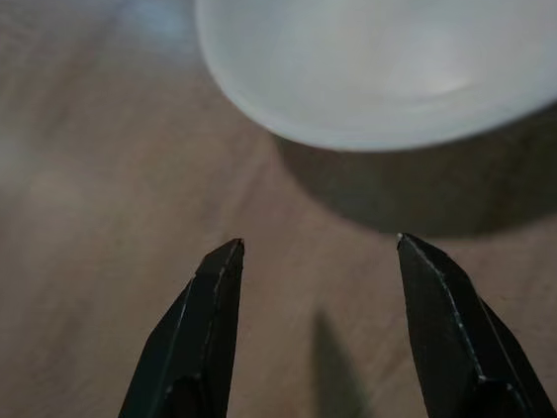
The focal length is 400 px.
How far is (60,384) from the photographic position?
0.217 metres

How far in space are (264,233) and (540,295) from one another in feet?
0.324

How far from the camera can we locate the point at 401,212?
5.48 inches

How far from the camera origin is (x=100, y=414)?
0.197 meters

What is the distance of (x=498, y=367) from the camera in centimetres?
6.5

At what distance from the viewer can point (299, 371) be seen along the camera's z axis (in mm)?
145

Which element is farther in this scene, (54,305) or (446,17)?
(54,305)

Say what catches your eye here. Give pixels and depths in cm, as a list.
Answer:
- bowl [403, 52]: 14.7 cm

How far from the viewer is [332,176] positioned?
15.7cm

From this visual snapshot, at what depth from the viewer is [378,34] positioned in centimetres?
15.4

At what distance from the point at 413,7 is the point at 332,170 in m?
0.068

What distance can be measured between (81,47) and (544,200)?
30.5 cm

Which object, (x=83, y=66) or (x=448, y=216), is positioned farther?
(x=83, y=66)

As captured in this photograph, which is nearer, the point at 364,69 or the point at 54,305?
the point at 364,69

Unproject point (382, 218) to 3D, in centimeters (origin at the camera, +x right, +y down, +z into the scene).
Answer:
(3.7, 0.3, 14.2)

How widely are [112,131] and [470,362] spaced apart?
0.769 feet

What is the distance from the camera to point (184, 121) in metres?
0.210

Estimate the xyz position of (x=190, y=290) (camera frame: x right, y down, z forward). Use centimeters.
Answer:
(-1.7, 1.6, 7.9)
